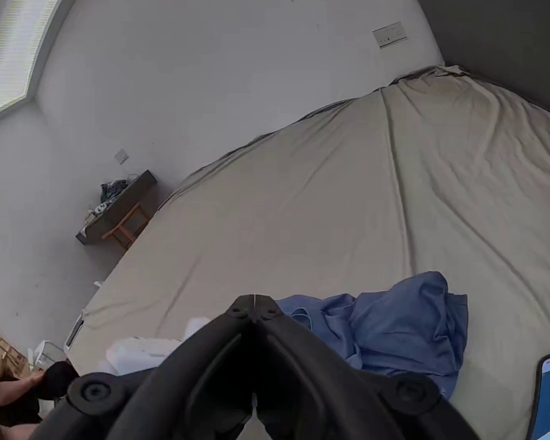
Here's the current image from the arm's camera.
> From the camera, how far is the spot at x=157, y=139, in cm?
153.1 cm.
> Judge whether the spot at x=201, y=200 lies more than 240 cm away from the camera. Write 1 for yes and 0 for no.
0
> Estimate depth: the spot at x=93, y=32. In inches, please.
36.3 in.
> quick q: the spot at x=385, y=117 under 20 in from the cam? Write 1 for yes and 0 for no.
0
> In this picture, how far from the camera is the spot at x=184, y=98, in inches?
50.3 in.
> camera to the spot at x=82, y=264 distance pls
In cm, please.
175.0 cm.
